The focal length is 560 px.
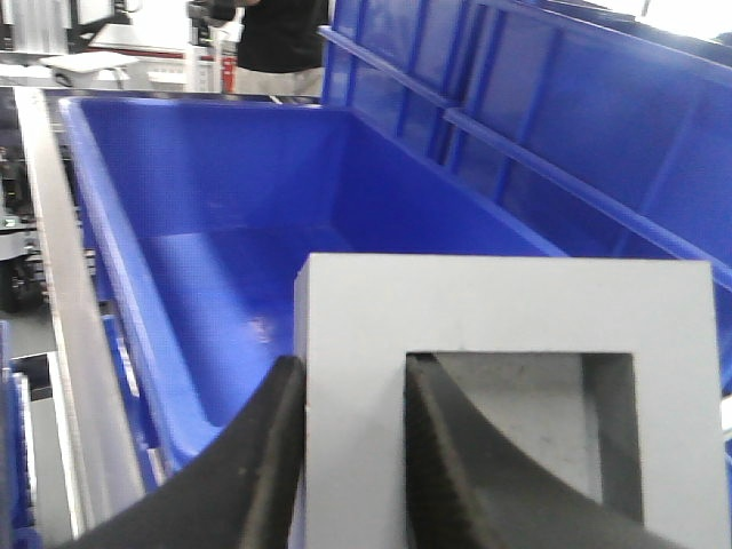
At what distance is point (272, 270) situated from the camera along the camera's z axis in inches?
26.30

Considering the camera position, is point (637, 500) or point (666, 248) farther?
point (666, 248)

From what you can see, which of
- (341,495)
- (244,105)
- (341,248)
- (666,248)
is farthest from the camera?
(341,248)

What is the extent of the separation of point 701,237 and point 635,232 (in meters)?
0.061

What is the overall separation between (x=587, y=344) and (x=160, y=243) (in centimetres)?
62.3

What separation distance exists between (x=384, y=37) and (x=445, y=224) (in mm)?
506

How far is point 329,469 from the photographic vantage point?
9.9 centimetres

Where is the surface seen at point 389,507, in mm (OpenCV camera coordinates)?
(7, 46, 100)

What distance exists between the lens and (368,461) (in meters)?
0.100

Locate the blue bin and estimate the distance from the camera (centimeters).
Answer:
[183, 184], 66.1 centimeters

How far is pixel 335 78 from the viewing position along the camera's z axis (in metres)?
1.133

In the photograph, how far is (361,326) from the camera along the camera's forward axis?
10.2 cm

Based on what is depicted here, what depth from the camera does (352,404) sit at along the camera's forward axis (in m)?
0.100

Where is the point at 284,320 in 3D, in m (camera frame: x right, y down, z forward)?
(-0.069, 0.076, 0.591)

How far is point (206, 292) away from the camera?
1.996 ft

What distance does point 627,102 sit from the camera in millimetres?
588

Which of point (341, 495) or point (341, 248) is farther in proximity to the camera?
point (341, 248)

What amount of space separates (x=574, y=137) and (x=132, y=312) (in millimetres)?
532
